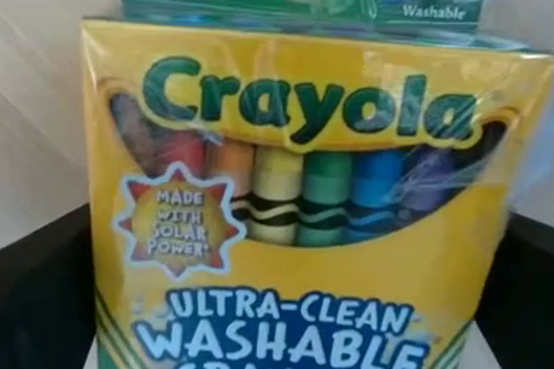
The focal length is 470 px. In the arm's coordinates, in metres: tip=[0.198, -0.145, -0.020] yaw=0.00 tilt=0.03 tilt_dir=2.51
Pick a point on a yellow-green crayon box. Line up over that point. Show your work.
Yellow-green crayon box: at (316, 216)
Where the gripper would land: (280, 226)
Gap right in the image ~ 0.003 m
Gap up in the image ~ 0.021 m
Image right, in the arm's axes = (cos(yaw), sin(yaw)) = (cos(0.00), sin(0.00)) = (1.000, 0.000)
Image up, in the arm's axes = (-sin(yaw), cos(yaw)) = (0.000, 1.000)
Move = gap right * image right + gap up * image up = 0.003 * (1.000, 0.000) + 0.021 * (0.000, 1.000) = (0.003, 0.021) m
Target = tip + move = (0.198, -0.145) + (0.003, 0.021) = (0.201, -0.124) m
Length of the move = sqrt(0.003**2 + 0.021**2) = 0.021 m
Lined up before the move (within 0.02 m)? 0.021 >= 0.02, so no
